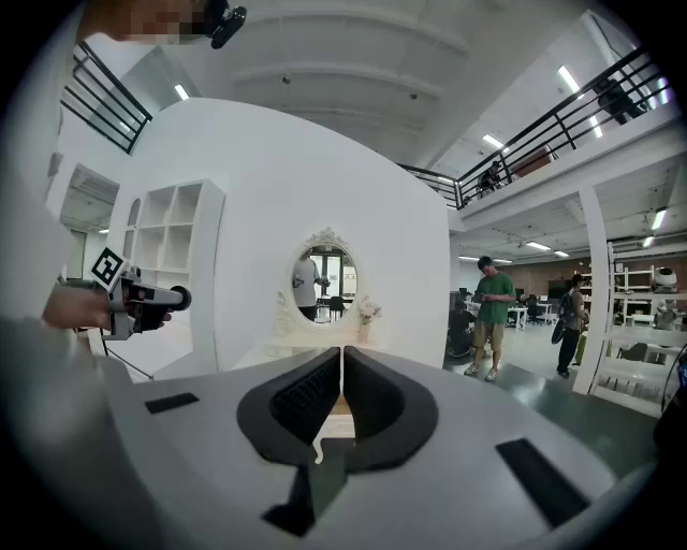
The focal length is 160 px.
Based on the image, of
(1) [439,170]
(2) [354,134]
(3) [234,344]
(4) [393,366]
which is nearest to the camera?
(4) [393,366]

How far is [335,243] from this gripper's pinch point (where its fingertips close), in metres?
1.018

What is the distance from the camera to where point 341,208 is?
3.680 feet

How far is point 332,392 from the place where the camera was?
0.308ft

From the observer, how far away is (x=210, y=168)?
1.045 m

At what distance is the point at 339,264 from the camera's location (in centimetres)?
112.5

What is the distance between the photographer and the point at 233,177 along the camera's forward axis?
107.3 centimetres

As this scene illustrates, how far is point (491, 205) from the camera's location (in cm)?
210.5

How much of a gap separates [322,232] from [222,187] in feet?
3.144

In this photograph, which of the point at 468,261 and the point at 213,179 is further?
the point at 468,261

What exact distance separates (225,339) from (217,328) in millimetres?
113

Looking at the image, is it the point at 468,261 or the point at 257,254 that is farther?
the point at 468,261

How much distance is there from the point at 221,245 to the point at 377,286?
120.3 cm

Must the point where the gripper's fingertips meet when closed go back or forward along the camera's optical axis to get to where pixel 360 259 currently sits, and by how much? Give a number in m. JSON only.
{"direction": "forward", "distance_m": 1.006}

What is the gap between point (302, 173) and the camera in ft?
3.656

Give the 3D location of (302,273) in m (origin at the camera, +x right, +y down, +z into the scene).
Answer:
(-0.296, 0.012, 1.096)

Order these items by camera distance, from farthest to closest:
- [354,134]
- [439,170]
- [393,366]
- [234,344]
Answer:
[439,170], [354,134], [234,344], [393,366]

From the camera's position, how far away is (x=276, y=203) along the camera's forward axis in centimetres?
108.8

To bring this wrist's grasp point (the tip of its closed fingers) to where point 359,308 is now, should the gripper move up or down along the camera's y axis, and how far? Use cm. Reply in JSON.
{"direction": "down", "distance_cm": 20.1}

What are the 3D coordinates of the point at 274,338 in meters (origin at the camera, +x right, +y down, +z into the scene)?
(-0.488, 0.464, 1.019)

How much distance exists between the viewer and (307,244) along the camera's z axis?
1.071 metres

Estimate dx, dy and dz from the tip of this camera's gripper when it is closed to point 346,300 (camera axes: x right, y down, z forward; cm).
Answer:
(1.5, 14.7, 100.9)

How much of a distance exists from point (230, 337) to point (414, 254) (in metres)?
1.537

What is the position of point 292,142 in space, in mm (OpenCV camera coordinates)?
(-446, -1100, 1129)

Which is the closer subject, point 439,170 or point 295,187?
point 295,187

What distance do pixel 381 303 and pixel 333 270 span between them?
1.355 ft

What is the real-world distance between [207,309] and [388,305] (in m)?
1.318
